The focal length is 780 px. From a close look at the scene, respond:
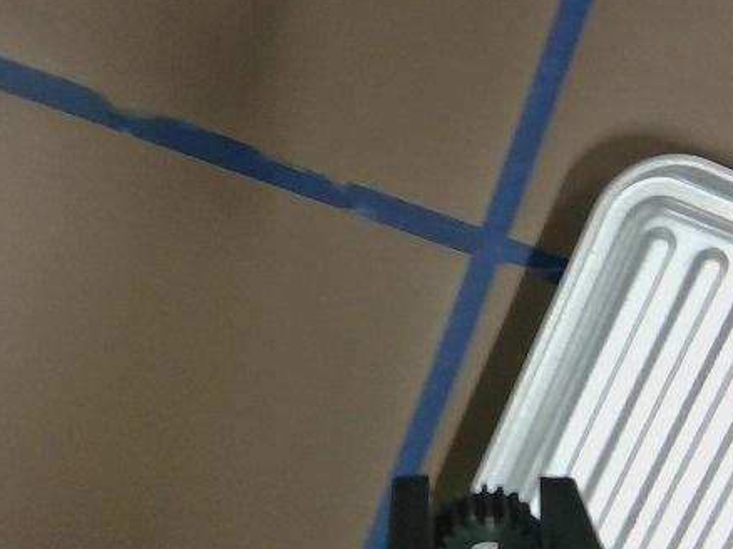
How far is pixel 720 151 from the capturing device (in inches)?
9.79

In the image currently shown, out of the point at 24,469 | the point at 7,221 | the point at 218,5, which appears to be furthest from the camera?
the point at 24,469

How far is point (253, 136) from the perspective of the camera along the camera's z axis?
0.828 feet

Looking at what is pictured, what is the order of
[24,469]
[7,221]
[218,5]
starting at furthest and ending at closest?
[24,469] > [7,221] > [218,5]

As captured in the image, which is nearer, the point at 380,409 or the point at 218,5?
the point at 218,5

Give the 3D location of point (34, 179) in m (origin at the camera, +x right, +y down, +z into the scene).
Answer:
(-0.106, -0.031, 0.258)

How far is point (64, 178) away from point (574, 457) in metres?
0.20

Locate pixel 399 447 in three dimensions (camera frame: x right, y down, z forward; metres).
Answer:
(0.012, 0.062, 0.281)

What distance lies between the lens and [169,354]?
27.3 cm

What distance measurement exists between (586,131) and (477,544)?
0.14m

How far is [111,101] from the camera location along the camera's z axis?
25.0cm

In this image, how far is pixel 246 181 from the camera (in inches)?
10.09

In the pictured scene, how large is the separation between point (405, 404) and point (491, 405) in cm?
3.0

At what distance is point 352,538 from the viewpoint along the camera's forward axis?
0.956 feet

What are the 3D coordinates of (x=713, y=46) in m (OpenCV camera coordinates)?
(0.111, -0.073, 0.240)

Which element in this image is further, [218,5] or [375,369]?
[375,369]

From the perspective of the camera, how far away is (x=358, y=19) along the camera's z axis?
24.1cm

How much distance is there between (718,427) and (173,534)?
0.20 m

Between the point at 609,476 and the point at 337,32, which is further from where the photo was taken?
the point at 609,476

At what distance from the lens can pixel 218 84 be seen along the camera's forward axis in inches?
9.77

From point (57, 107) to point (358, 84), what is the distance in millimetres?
95

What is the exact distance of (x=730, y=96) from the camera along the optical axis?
244mm
